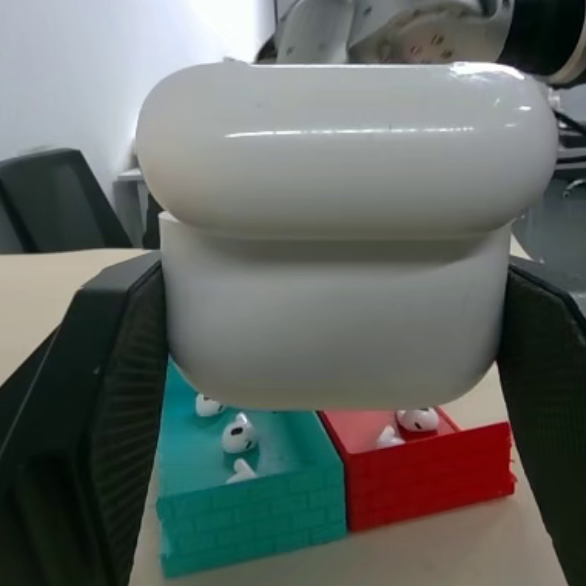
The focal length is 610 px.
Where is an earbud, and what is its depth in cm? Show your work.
Location: (429, 423)
Edges: (397, 419), (438, 419)
Size in the image = 438 - 397 = 41 px
True size ≈ 2.2 cm
Depth = focal length × true size / size in the image = 610 × 2.2 / 41 = 32.7 cm
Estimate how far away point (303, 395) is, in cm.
8.6
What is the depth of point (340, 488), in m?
0.257
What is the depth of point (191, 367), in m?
0.088
